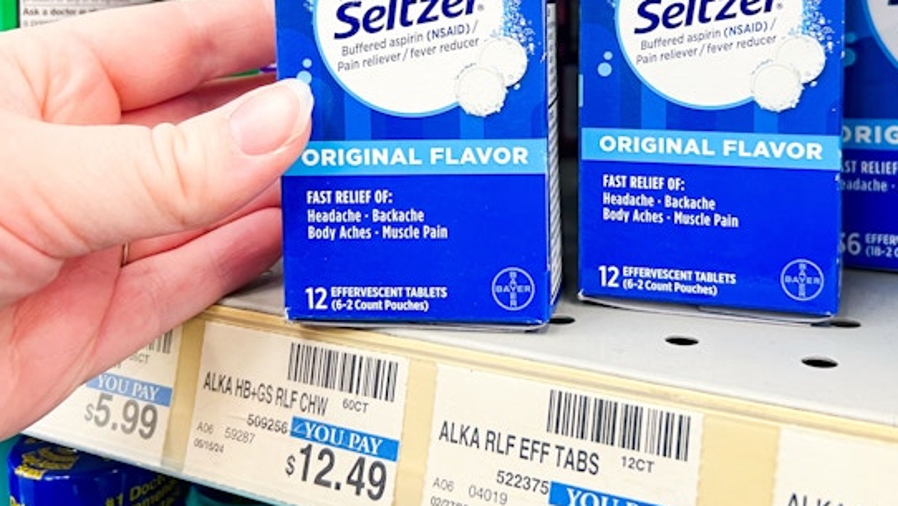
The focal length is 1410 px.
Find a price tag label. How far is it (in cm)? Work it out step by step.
Pixel: (299, 422)
Edge pixels: (197, 382), (396, 460)
Apparent size = √((396 - 197)² + (460 - 382)²) = 214 px
Physical size ≈ 5.4 cm
Distance from the camera = focal length · physical size / apparent size = 1410 · 5.4 / 214 = 35.6 cm
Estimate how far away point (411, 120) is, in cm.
35.7
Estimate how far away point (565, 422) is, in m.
0.330
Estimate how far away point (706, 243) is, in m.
0.365
